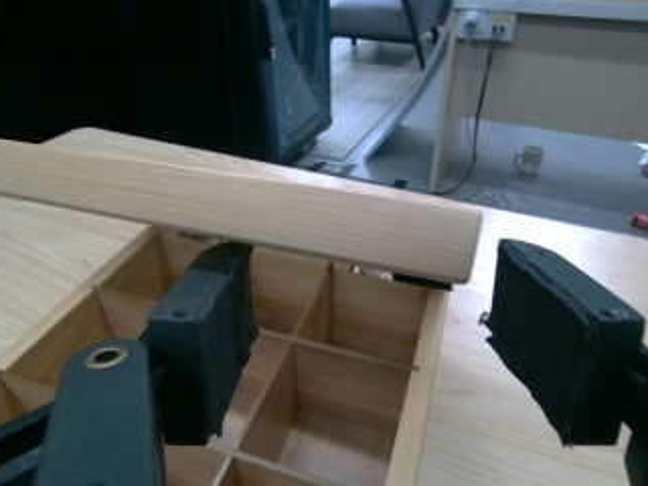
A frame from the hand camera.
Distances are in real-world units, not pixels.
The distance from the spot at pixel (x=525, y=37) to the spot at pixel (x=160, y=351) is 1.63 metres.
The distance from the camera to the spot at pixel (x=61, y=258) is 0.44 metres.
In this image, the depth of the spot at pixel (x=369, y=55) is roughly 3.50 metres.
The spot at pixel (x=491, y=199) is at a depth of 1.77 metres.
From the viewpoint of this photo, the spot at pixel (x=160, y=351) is 0.07 metres away.
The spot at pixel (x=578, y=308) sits 0.07 metres from the camera.
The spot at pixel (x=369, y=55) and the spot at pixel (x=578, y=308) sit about 3.76 metres from each other.
